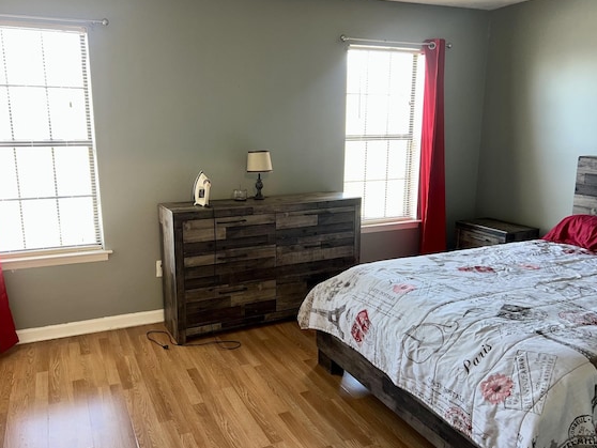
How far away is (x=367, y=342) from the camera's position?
2.51m

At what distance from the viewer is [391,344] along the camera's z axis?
2341 millimetres

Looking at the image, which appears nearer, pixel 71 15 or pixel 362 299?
pixel 362 299

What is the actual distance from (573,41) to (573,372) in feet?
10.5

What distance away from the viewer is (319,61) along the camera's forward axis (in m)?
4.04

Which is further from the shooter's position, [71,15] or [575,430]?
[71,15]

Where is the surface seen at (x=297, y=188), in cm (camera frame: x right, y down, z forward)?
(-1, -29, 415)

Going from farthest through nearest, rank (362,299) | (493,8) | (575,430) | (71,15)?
(493,8) → (71,15) → (362,299) → (575,430)

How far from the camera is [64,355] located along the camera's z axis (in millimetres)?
3235

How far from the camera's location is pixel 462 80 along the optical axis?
4.69m

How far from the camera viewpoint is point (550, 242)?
3.74 m

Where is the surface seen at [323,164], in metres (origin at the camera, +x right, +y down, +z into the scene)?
(0.21, -0.50, 4.23)

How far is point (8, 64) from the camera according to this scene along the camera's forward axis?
125 inches

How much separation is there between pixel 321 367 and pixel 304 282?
0.87 metres

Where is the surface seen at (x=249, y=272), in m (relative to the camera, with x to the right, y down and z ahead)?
(-0.36, 0.35, 3.62)

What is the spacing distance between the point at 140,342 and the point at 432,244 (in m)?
2.74

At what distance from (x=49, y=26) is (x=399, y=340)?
2893 mm

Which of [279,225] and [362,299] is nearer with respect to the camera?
[362,299]

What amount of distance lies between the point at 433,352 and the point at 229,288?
70.5 inches

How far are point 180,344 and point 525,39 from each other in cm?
380

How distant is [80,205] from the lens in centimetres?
351

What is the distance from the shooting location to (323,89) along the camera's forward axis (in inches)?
162

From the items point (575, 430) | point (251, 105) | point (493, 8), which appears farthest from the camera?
point (493, 8)
